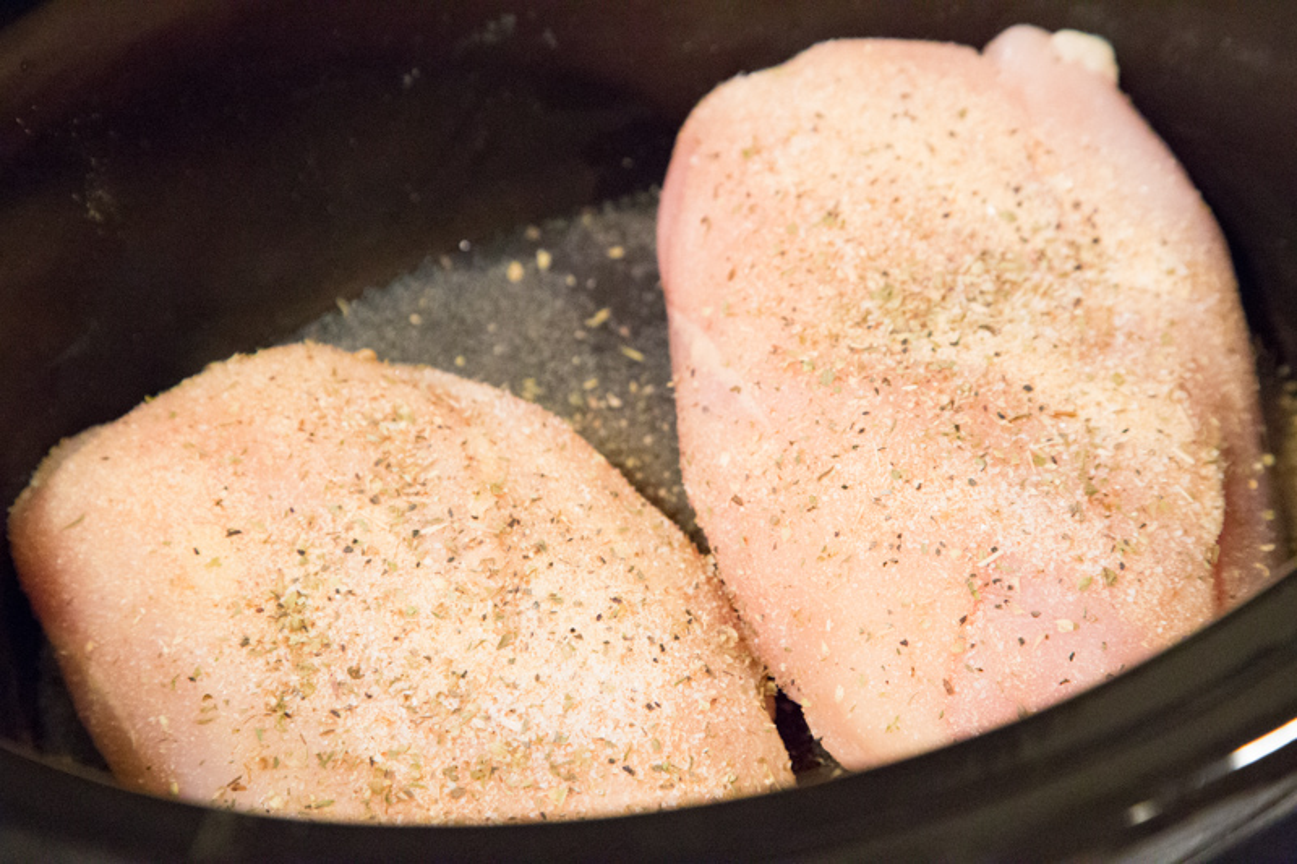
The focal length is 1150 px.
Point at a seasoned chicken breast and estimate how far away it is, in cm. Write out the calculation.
Position in the image: (957, 384)
Edge pixels: (879, 41), (1028, 709)
Apparent span = √((1028 − 879)² + (709 − 41)²) = 684 px
Physical span ≈ 15.0 cm
Depth = focal length × physical span ÷ apparent span = 1150 × 15.0 ÷ 684 = 25.2 cm
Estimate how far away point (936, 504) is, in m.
0.235
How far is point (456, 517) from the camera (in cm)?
24.3
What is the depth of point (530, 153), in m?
0.322
